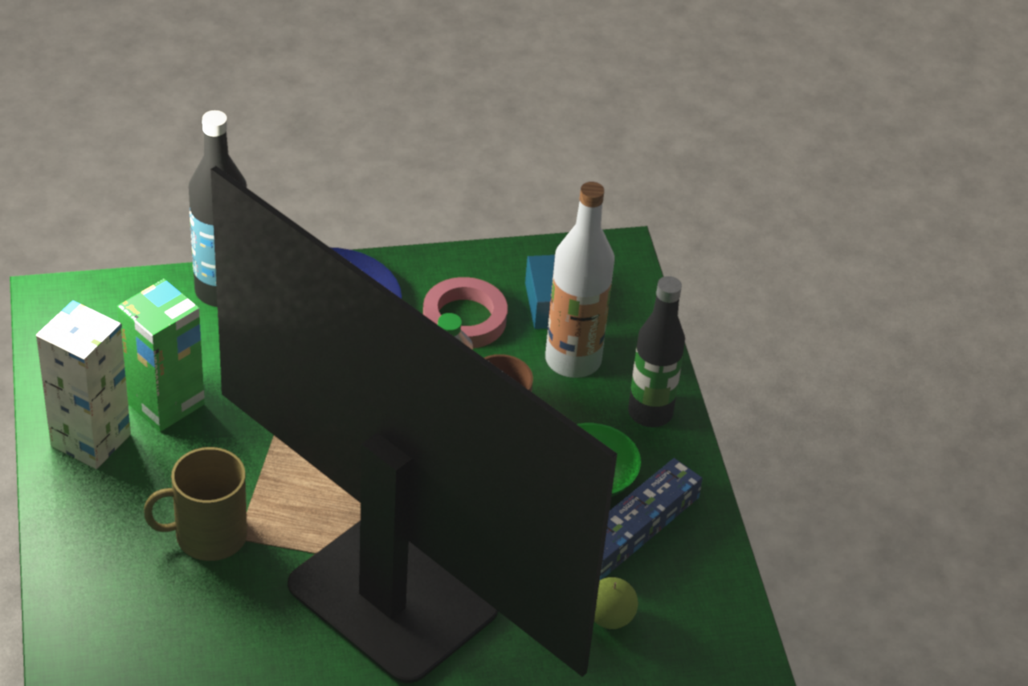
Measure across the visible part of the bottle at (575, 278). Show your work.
True span ≈ 7.3 cm
Opposite edges: (553, 276), (610, 282)
Span in the image = √((610 - 553)² + (282 - 276)²) = 57 px
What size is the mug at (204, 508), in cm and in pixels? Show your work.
True span ≈ 12.7 cm
Opposite edges: (178, 544), (240, 462)
Span in the image = √((240 - 178)² + (544 - 462)²) = 103 px
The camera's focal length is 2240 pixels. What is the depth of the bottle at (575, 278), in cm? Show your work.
Depth = focal length × true span / span in the image = 2240 × 7.3 / 57 = 286.9 cm
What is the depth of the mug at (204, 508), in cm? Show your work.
Depth = focal length × true span / span in the image = 2240 × 12.7 / 103 = 276.2 cm
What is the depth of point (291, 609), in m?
2.693
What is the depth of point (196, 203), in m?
2.922
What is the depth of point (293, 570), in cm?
272.0
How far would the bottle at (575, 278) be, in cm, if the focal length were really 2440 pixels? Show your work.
Depth = focal length × true span / span in the image = 2440 × 7.3 / 57 = 312.5 cm
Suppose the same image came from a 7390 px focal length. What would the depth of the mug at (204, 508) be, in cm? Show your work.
Depth = focal length × true span / span in the image = 7390 × 12.7 / 103 = 911.2 cm
